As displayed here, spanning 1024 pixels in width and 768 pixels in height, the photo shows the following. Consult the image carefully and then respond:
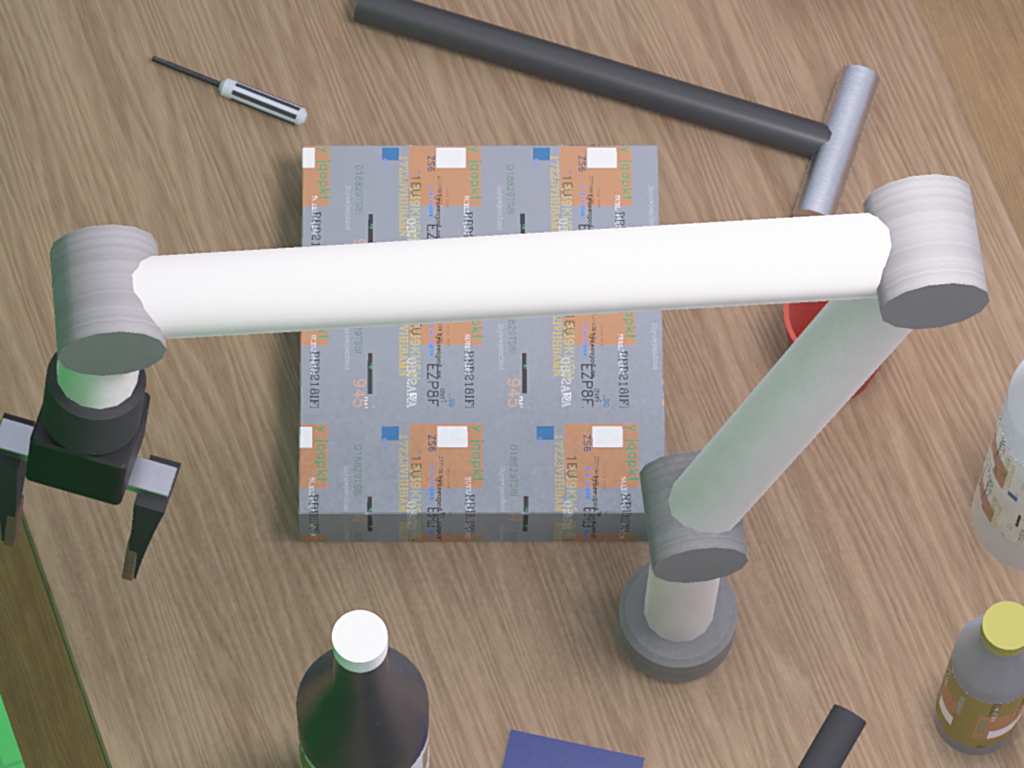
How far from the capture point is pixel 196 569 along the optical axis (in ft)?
8.78

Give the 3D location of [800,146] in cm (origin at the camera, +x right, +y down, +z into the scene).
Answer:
(18.7, -15.4, 277.9)

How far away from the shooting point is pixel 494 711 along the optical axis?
104.12 inches

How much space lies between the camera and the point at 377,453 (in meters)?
2.66

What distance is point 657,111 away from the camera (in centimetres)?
279.4

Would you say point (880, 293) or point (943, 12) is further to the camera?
point (943, 12)

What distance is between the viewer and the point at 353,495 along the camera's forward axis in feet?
8.68

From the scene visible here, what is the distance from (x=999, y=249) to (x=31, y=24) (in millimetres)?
651

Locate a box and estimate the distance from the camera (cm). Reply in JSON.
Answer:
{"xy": [478, 389], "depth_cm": 267.4}

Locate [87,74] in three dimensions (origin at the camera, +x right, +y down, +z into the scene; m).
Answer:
(-0.278, -0.203, 2.811)

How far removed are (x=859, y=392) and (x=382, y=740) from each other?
0.47 meters

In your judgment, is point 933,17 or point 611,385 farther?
point 933,17

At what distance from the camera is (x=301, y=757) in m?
2.50

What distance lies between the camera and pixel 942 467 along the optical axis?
271.4 cm

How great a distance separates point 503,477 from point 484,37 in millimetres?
320

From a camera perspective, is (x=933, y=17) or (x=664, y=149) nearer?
(x=664, y=149)

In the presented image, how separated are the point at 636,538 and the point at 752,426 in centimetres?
34.5

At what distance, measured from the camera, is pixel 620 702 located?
264.8cm
